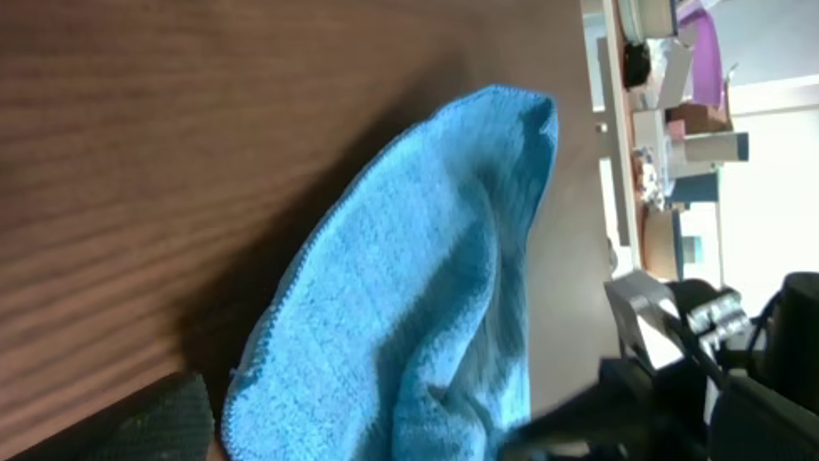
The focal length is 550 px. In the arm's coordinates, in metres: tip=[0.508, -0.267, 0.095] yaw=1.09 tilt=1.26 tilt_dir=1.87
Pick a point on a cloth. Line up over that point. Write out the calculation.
Cloth: pixel (377, 394)
Where the gripper would land: (79, 385)
Error right in the image ≈ 0.128 m
Error up in the image ≈ -0.006 m
Image right, in the arm's axes = (cos(yaw), sin(yaw)) = (cos(1.09), sin(1.09)) = (0.462, 0.887)
Image up, in the arm's axes = (-sin(yaw), cos(yaw)) = (-0.887, 0.462)
Move = error right × image right + error up × image up = 0.128 × (0.462, 0.887) + (-0.006) × (-0.887, 0.462) = (0.064, 0.111) m
Target = tip + move = (0.508, -0.267) + (0.064, 0.111) = (0.572, -0.156) m
Length of the move = √(0.064² + 0.111²) = 0.128 m
Already lined up (within 0.02 m)? 0.128 ≥ 0.02, so no
